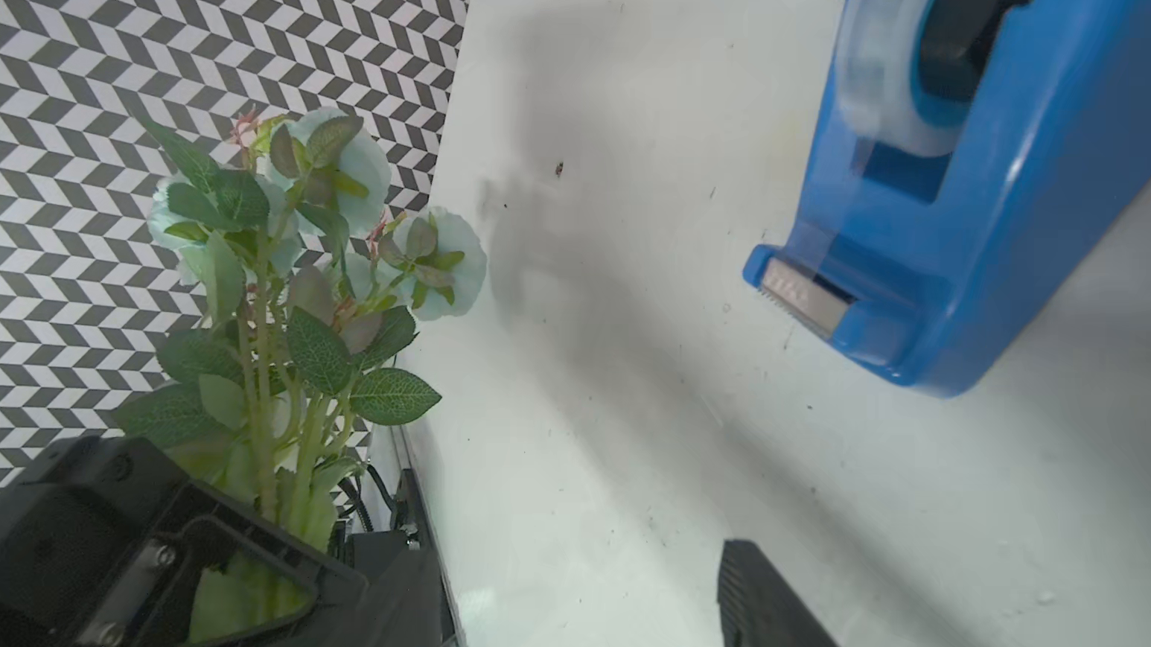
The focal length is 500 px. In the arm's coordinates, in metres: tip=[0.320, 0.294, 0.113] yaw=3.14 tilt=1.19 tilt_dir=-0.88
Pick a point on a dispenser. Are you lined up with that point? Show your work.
Dispenser: pixel (1002, 133)
Where the gripper would land if it went straight down: (839, 541)
Gap right in the image ≈ 0.067 m
Gap up in the image ≈ 0.074 m
Image right, in the arm's axes = (cos(yaw), sin(yaw)) = (cos(3.14), sin(3.14)) = (-1.000, 0.002)
Image up, in the arm's axes = (-sin(yaw), cos(yaw)) = (-0.002, -1.000)
Move = gap right × image right + gap up × image up = 0.067 × (-1.000, 0.002) + 0.074 × (-0.002, -1.000) = (-0.067, -0.074) m
Goal = tip + move = (0.320, 0.294) + (-0.067, -0.074) = (0.253, 0.220) m
Distance to move = √((-0.067)² + (-0.074)²) = 0.100 m
Lined up (within 0.02 m)? 0.100 ≥ 0.02, so no
